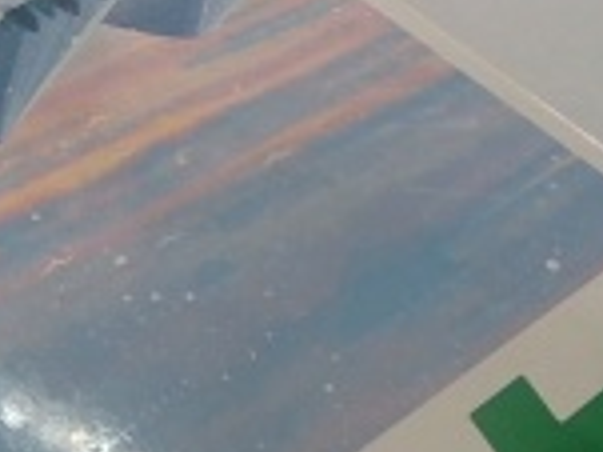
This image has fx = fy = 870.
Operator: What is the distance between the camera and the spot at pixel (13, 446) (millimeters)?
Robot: About 92 millimeters from the camera.
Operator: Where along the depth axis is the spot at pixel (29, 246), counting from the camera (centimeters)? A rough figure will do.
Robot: About 11 centimeters.
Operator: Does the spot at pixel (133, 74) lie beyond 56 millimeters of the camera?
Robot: Yes
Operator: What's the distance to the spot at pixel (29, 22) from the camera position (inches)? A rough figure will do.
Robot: Close to 5 inches.
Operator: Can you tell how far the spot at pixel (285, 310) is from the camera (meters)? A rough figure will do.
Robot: It's 0.11 meters away.
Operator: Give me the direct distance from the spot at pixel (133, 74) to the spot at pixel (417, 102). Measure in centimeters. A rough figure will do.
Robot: My estimate is 4 centimeters.
